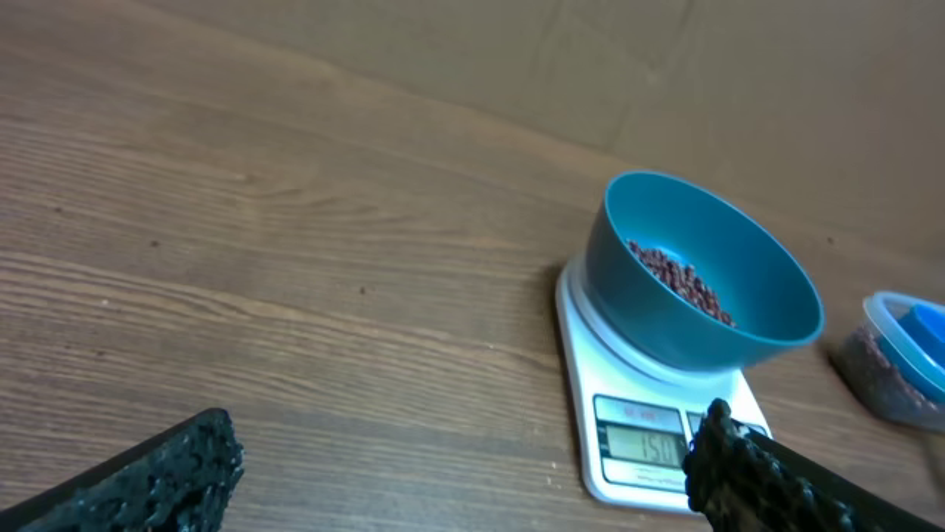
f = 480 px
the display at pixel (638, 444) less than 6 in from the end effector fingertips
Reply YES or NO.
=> NO
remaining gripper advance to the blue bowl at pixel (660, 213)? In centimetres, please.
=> 31.7
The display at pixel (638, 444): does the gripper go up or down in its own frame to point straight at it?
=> down
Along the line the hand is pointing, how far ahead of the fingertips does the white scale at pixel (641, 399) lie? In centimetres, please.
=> 17.8
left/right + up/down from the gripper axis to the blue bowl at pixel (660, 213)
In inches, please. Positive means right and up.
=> +6.3, -2.6
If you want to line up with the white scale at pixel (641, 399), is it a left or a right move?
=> right
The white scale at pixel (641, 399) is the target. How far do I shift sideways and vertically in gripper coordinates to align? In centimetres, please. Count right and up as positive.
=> +11.3, -14.8
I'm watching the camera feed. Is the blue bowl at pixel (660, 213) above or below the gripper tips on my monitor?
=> above
